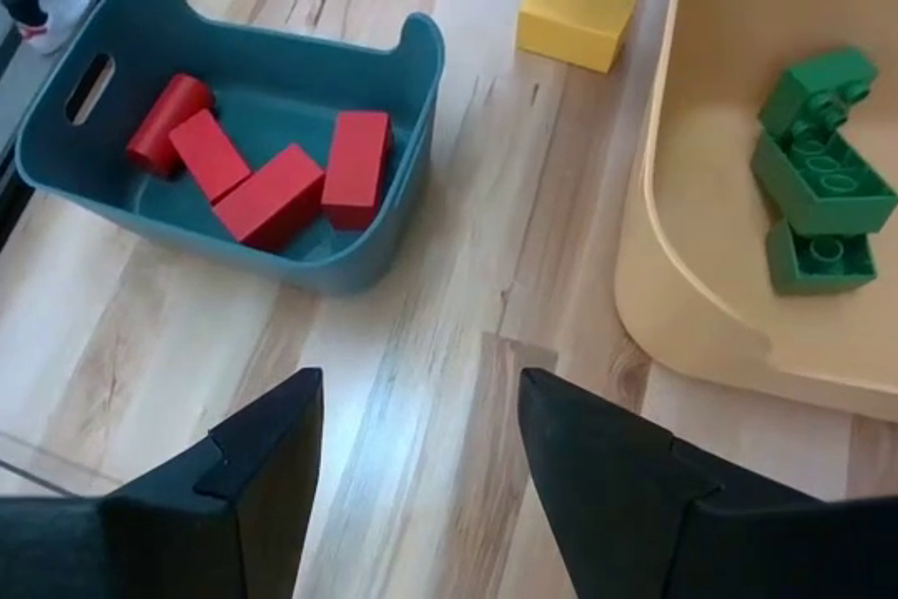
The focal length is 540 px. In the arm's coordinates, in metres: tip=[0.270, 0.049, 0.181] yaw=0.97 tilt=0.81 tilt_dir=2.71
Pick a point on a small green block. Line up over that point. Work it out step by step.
Small green block: pixel (835, 200)
Going straight down, the gripper lands at: (456, 494)
Offset right in the picture ≈ 0.171 m
Offset up in the picture ≈ 0.109 m
Picture right, in the arm's axes = (cos(yaw), sin(yaw)) = (cos(0.97), sin(0.97)) = (0.565, 0.825)
Picture up, in the arm's axes = (-sin(yaw), cos(yaw)) = (-0.825, 0.565)
Move = offset right × picture right + offset up × picture up = 0.171 × (0.565, 0.825) + 0.109 × (-0.825, 0.565) = (0.007, 0.203) m
Target = tip + move = (0.270, 0.049) + (0.007, 0.203) = (0.277, 0.252) m
Distance to move = √(0.007² + 0.203²) = 0.203 m
Lined up to begin with (within 0.02 m)? 0.203 ≥ 0.02, so no
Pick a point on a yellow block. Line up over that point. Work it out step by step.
Yellow block: pixel (572, 30)
Going straight down, the gripper lands at: (456, 494)
Offset right in the picture ≈ 0.086 m
Offset up in the picture ≈ 0.247 m
Picture right, in the arm's axes = (cos(yaw), sin(yaw)) = (cos(0.97), sin(0.97)) = (0.565, 0.825)
Picture up, in the arm's axes = (-sin(yaw), cos(yaw)) = (-0.825, 0.565)
Move = offset right × picture right + offset up × picture up = 0.086 × (0.565, 0.825) + 0.247 × (-0.825, 0.565) = (-0.155, 0.211) m
Target = tip + move = (0.270, 0.049) + (-0.155, 0.211) = (0.115, 0.260) m
Distance to move = √((-0.155)² + 0.211²) = 0.262 m
Lined up to begin with (within 0.02 m)? 0.262 ≥ 0.02, so no
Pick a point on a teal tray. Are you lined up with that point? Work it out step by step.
Teal tray: pixel (285, 77)
Going straight down, the gripper lands at: (456, 494)
Offset right in the picture ≈ -0.088 m
Offset up in the picture ≈ 0.244 m
Picture right, in the arm's axes = (cos(yaw), sin(yaw)) = (cos(0.97), sin(0.97)) = (0.565, 0.825)
Picture up, in the arm's axes = (-sin(yaw), cos(yaw)) = (-0.825, 0.565)
Move = offset right × picture right + offset up × picture up = -0.088 × (0.565, 0.825) + 0.244 × (-0.825, 0.565) = (-0.251, 0.065) m
Target = tip + move = (0.270, 0.049) + (-0.251, 0.065) = (0.019, 0.114) m
Distance to move = √((-0.251)² + 0.065²) = 0.259 m
Lined up (within 0.02 m)? 0.259 ≥ 0.02, so no
